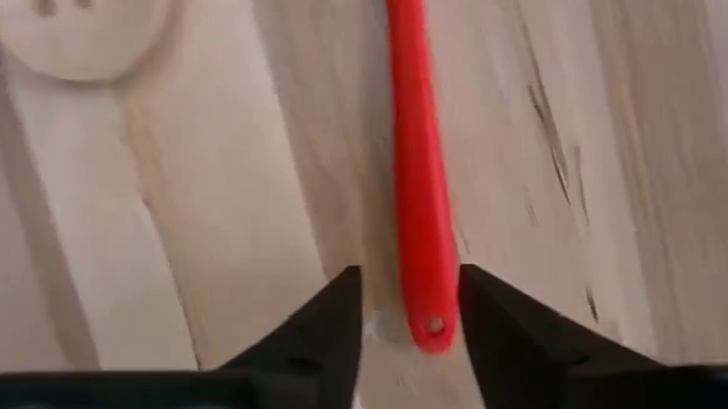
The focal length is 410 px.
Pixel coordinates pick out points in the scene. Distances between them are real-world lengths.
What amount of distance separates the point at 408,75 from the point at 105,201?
0.115 metres

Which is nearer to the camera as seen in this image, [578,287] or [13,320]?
[578,287]

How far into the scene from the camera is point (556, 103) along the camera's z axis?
127mm

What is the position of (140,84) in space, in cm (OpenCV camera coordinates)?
(-7.7, -4.1, 14.2)

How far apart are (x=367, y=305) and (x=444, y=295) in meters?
0.029

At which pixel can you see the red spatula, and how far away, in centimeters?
[417,173], 12.5 centimeters

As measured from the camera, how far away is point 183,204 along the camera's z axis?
0.144 meters

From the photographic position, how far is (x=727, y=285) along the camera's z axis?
12.6cm

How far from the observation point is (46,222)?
15.0cm

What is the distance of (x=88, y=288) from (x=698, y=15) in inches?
8.84

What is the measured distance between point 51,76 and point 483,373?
0.551 ft

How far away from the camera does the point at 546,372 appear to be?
6.0cm

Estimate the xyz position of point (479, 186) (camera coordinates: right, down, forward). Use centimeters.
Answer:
(3.8, -0.6, 13.2)

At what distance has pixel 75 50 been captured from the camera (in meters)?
0.142

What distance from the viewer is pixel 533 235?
131 millimetres

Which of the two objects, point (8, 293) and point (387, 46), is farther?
point (8, 293)

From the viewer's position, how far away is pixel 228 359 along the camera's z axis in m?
0.147
